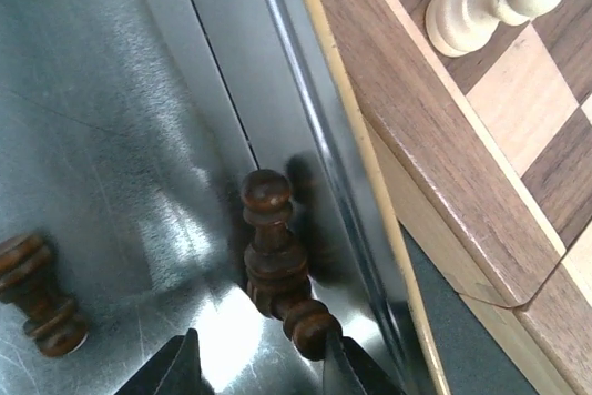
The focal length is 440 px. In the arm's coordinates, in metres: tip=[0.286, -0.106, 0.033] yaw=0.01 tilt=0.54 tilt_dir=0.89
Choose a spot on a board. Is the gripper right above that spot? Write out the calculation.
Board: at (493, 137)
Spot straight below the gripper: (231, 327)
Offset right in the picture ≈ 0.066 m
Offset up in the picture ≈ 0.051 m
Picture right, in the arm's axes = (cos(yaw), sin(yaw)) = (cos(0.01), sin(0.01)) = (1.000, 0.010)
Picture up, in the arm's axes = (-sin(yaw), cos(yaw)) = (-0.010, 1.000)
Move = offset right × picture right + offset up × picture up = 0.066 × (1.000, 0.010) + 0.051 × (-0.010, 1.000) = (0.065, 0.052) m
Target = tip + move = (0.286, -0.106) + (0.065, 0.052) = (0.351, -0.054) m
Length of the move = √(0.065² + 0.052²) = 0.083 m
Lined up (within 0.02 m)? 0.083 ≥ 0.02, so no
